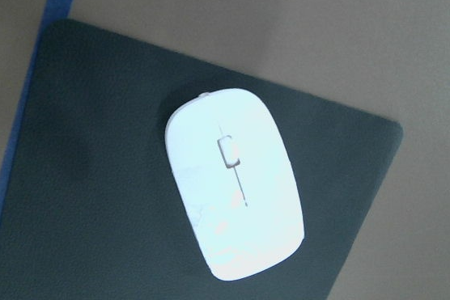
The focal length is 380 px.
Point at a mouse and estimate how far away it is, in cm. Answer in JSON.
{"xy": [228, 158], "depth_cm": 19.6}
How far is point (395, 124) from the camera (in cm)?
23.3
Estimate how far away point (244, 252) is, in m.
0.22
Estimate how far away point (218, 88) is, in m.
0.20
